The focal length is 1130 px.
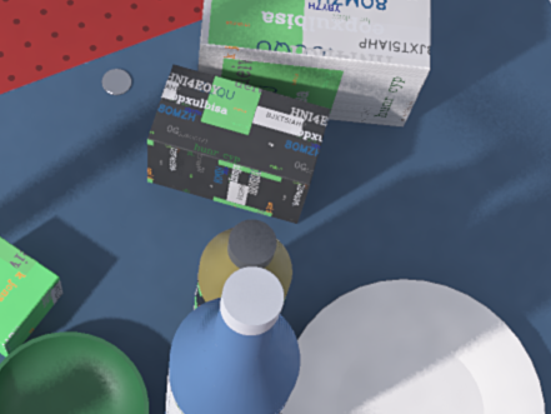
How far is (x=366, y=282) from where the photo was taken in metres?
0.880

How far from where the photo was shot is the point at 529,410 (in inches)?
33.02

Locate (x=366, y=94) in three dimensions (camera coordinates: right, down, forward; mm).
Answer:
(72, -88, 889)

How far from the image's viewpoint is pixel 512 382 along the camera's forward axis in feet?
2.782

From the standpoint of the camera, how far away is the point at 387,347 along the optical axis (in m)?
0.857

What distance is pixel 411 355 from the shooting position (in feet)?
2.809

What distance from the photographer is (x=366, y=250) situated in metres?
0.890

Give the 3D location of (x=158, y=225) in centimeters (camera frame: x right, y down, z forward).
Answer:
(-9.1, 1.5, 88.0)

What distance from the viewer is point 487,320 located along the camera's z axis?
0.862 meters

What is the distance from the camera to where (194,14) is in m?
1.867

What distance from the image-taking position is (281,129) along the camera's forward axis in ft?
2.747

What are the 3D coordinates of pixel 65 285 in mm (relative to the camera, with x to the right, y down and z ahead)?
(-159, 59, 853)
